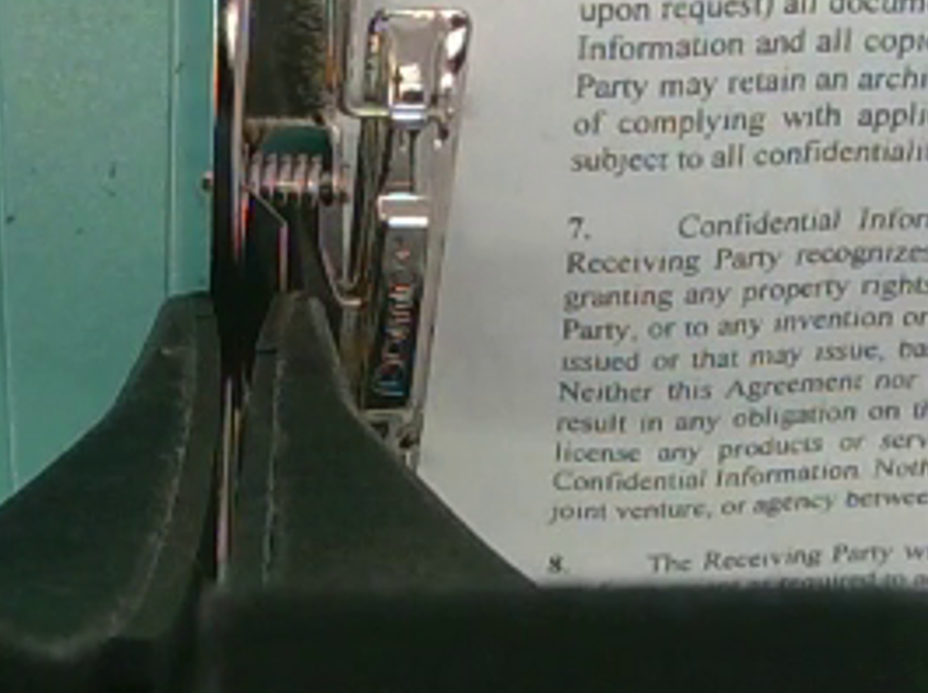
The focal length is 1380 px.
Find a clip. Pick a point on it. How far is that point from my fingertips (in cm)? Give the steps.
Where the fingertips would meet: at (251, 332), depth ≈ 14.9 cm
Clip: at (334, 162), depth ≈ 14.7 cm
Ahead = object depth - fingertip depth = 14.7 - 14.9 = -0.2 cm
Right of the fingertips ≈ 0.9 cm
Down from the fingertips ≈ -1.8 cm
Distance = √(ahead² + right² + down²) = √((-0.2)² + 0.9² + (-1.8)²) = 2.0 cm
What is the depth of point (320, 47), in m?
0.144
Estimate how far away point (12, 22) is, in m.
0.165
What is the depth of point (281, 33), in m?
0.147
